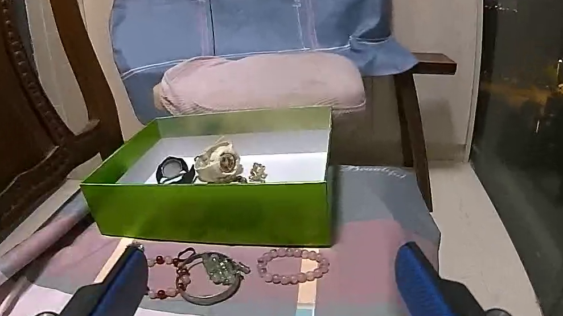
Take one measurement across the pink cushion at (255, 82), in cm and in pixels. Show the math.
Actual size ≈ 37.9 cm
Endpoints: (158, 84), (361, 80)
Size in pixels = sqrt((361 - 158)^2 + (84 - 80)^2) = 203 px
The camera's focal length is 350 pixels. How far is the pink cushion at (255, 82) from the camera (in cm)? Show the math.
Distance from the camera = focal length * actual size / size in pixels = 350 * 37.9 / 203 = 65.3 cm
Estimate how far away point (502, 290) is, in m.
0.692
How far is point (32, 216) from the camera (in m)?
0.348
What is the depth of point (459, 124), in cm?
118.5
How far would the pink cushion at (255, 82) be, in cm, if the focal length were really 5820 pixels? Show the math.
Distance from the camera = focal length * actual size / size in pixels = 5820 * 37.9 / 203 = 1086.6 cm
